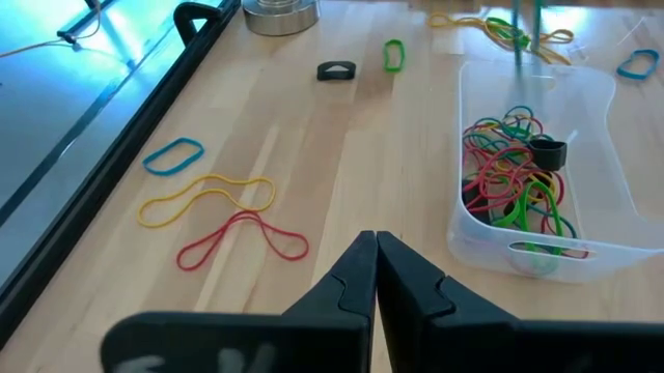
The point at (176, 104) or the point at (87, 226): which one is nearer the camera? the point at (87, 226)
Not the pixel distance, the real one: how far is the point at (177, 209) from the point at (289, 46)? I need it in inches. 12.3 inches
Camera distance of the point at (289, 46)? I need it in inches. 20.4 inches
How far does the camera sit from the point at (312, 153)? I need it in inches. 15.0 inches
